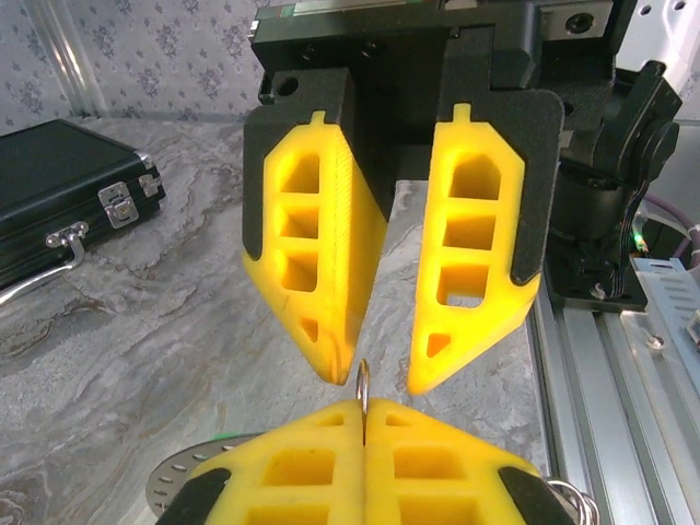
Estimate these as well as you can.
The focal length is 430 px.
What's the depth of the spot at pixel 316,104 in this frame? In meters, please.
about 0.105m
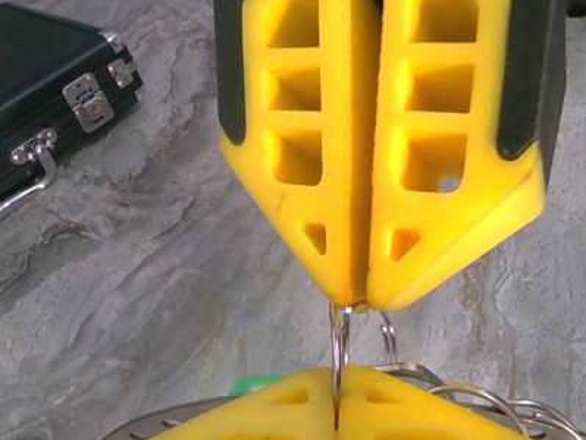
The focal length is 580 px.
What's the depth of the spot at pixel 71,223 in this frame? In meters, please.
about 0.402m
